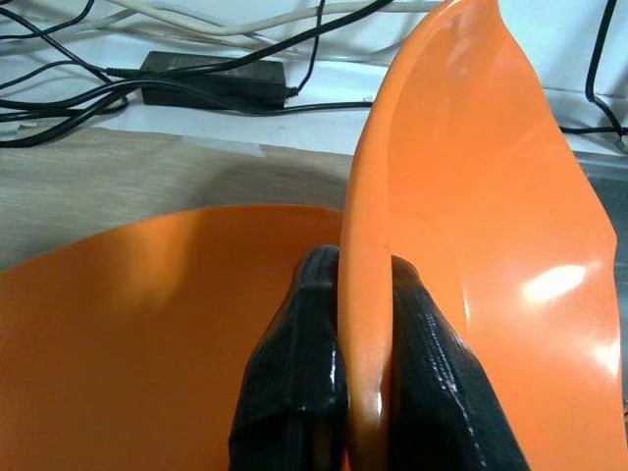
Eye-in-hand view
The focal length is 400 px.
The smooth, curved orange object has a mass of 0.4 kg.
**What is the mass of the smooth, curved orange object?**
0.4 kg

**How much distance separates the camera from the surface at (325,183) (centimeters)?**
About 31.7 centimeters.

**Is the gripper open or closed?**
Closed on an object

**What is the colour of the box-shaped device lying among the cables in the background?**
Black

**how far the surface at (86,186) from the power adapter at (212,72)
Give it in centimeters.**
About 16.3 centimeters.

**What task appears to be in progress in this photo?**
The robot appears to be grasping a smooth, curved orange object by its edge, possibly to lift or move it.

